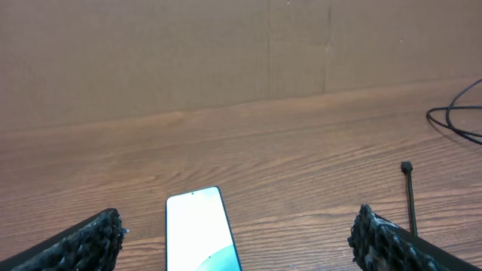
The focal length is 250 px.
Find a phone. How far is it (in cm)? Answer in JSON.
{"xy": [201, 251], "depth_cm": 26.2}
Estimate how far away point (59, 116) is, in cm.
58.3
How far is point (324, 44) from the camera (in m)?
0.59
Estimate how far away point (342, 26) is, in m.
0.58
